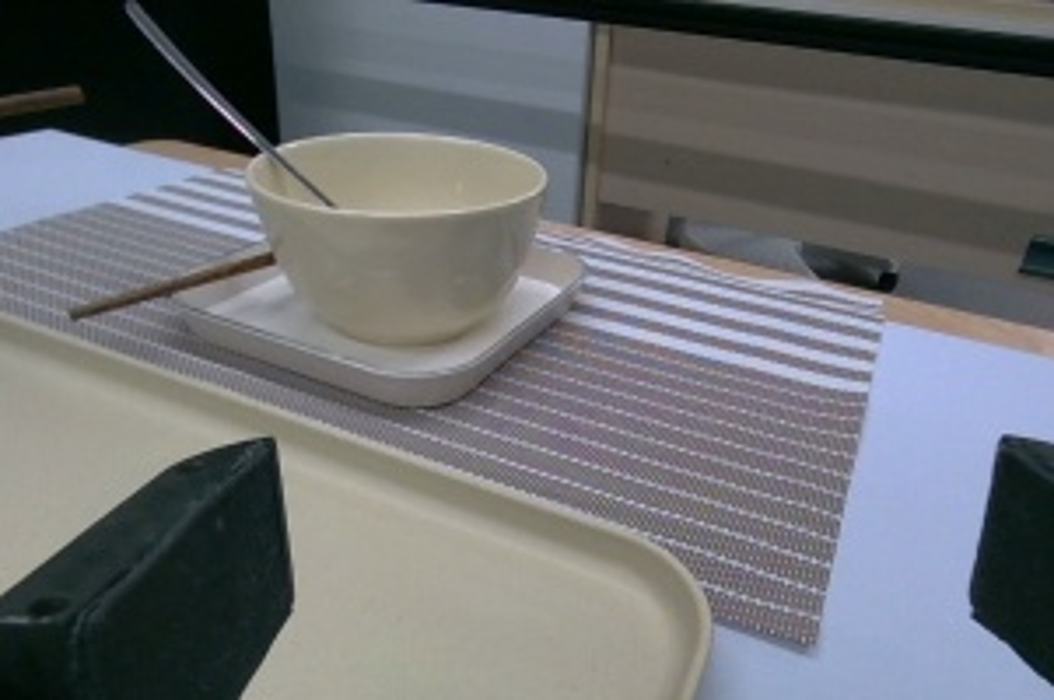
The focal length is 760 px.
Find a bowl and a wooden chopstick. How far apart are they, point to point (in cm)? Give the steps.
Bowl: at (400, 260), depth: about 27.6 cm
Wooden chopstick: at (85, 309), depth: about 32.2 cm
Difference across the image: about 14.5 cm
Depth difference = 32.2 - 27.6 = 4.6 cm
Total distance = sqrt(difference across the image^2 + depth difference^2) = sqrt(14.5^2 + 4.6^2) = 15.2 cm
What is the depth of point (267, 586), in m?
0.084
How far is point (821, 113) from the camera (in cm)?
127.0
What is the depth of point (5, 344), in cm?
29.5
